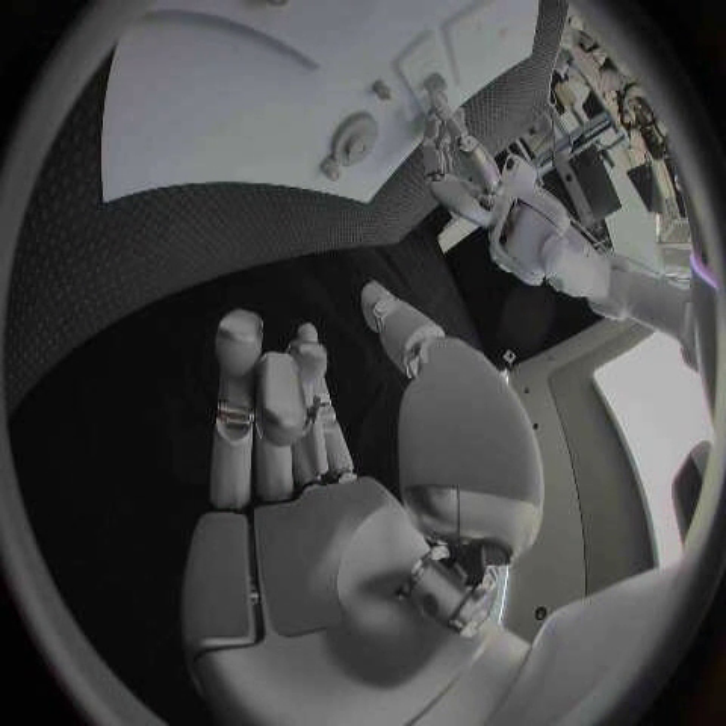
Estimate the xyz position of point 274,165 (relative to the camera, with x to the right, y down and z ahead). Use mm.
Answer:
(-84, -159, 159)

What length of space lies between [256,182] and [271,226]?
79 millimetres

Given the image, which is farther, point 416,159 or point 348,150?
point 416,159

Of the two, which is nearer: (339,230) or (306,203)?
(306,203)

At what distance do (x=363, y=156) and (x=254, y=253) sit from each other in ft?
0.607

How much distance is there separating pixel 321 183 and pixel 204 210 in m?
0.149

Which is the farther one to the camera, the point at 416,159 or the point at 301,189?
the point at 416,159

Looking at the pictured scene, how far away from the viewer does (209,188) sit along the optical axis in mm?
131

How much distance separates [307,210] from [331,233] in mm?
117

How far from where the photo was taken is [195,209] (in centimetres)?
13.6

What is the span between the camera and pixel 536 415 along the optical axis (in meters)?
1.753

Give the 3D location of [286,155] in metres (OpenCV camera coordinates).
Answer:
(-0.071, -0.167, 0.157)

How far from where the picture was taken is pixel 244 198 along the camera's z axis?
17.2 centimetres

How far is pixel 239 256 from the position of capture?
242 mm

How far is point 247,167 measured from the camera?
139 mm

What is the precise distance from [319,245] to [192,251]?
10.06 inches

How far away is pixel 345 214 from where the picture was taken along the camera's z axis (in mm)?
343

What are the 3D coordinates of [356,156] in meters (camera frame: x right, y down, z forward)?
(-0.002, -0.192, 0.192)

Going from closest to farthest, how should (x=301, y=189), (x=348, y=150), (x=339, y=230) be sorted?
(x=348, y=150), (x=301, y=189), (x=339, y=230)

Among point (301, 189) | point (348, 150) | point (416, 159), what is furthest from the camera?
point (416, 159)

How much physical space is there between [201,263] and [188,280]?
0.027m

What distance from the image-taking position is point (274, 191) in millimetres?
193

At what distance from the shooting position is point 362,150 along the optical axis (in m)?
0.187
